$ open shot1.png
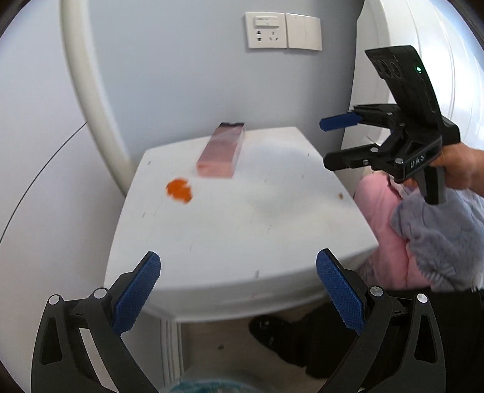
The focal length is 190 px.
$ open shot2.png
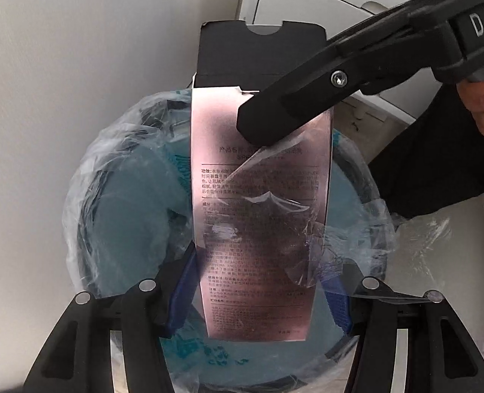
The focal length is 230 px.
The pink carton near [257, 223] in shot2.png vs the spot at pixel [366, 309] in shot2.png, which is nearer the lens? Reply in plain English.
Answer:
Closer: the spot at pixel [366, 309] in shot2.png
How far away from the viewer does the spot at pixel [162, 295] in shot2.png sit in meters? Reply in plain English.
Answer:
Looks like 0.076 m.
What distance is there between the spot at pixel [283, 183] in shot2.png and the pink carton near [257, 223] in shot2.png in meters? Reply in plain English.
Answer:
0.022 m or so.
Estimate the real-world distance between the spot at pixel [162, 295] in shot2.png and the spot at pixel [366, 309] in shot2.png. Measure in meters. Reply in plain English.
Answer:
My estimate is 0.072 m.
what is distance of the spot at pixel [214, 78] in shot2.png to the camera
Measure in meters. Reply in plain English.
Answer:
Estimated at 0.092 m.
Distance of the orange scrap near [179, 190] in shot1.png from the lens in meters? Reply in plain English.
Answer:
Depth: 0.295 m.
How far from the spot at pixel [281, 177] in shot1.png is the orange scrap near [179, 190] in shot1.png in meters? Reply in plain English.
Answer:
That's roughly 0.165 m.
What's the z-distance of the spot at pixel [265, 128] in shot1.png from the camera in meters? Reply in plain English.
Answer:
The spot at pixel [265, 128] in shot1.png sits about 0.444 m away.
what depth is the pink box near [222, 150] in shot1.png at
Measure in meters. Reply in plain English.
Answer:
Approximately 0.321 m.
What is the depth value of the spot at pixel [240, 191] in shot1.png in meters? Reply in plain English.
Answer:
0.287 m.
